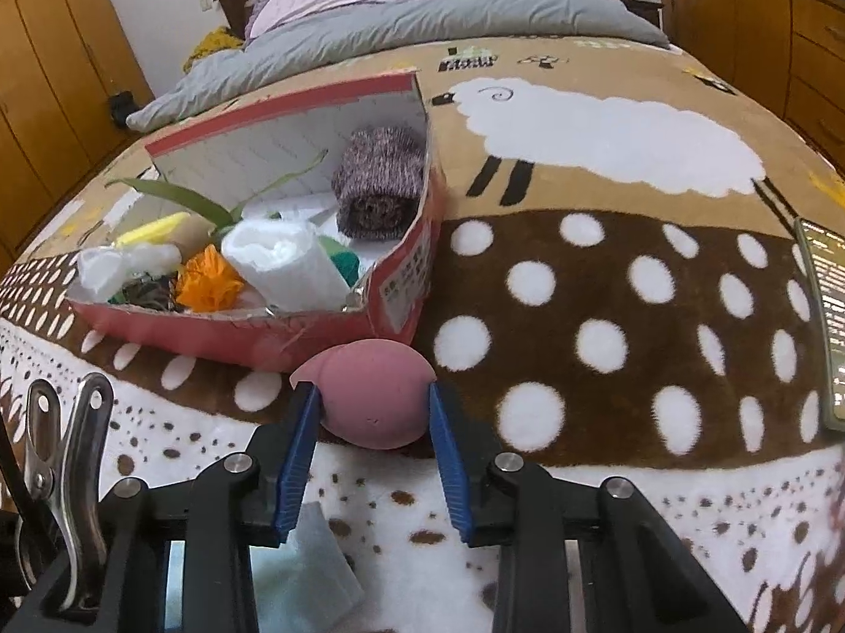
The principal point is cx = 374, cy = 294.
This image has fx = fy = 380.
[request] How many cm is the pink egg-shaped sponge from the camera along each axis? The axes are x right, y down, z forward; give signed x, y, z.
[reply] (-0.1, 2.9, 11.8)
